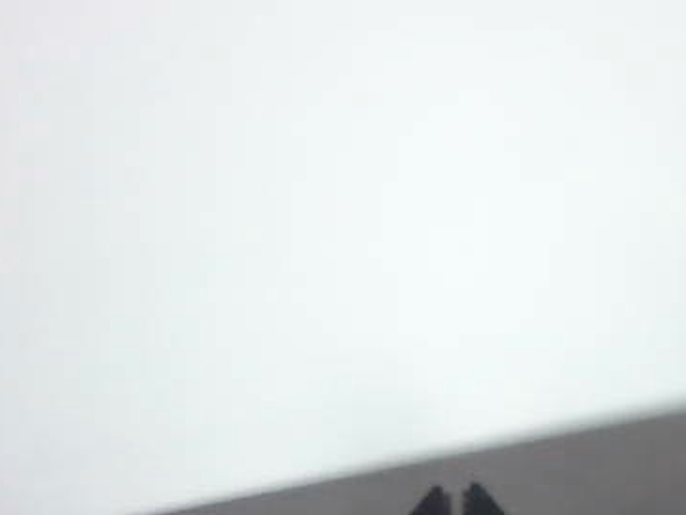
The estimated depth of the point at column 374, row 80 from the camera is 0.717 m.
In camera coordinates, the point at column 480, row 339 has a depth of 0.769 m.
Looking through the camera, the point at column 150, row 356 is about 0.750 m away.
